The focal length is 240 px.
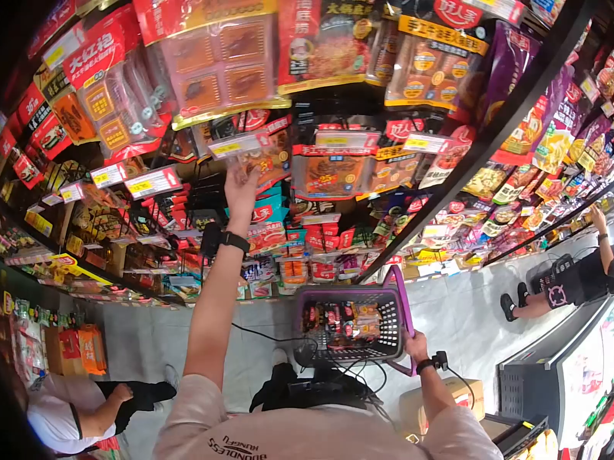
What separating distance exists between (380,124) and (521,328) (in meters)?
2.290

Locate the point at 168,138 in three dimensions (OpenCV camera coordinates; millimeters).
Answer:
(-412, -262, 567)

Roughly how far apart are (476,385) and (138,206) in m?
1.834

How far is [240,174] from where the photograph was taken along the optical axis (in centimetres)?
51.5

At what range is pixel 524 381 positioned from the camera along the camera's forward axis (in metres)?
0.863

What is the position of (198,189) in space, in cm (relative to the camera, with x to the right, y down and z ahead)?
(-34.0, -12.3, 67.1)

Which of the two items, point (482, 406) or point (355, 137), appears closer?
point (355, 137)

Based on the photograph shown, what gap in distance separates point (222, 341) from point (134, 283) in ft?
3.582

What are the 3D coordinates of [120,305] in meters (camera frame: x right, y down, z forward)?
(-1.459, 0.554, 1.315)

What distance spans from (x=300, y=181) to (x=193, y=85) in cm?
32.3

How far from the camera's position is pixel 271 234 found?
0.768 metres

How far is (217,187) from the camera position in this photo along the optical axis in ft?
2.190

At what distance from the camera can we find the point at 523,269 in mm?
1673

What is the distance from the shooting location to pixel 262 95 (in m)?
0.330

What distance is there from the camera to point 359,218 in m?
0.969

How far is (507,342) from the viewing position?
1.319m

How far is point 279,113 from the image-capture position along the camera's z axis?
45.4 centimetres

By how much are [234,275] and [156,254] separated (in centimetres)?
71.2

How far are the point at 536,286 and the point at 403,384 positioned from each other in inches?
65.82
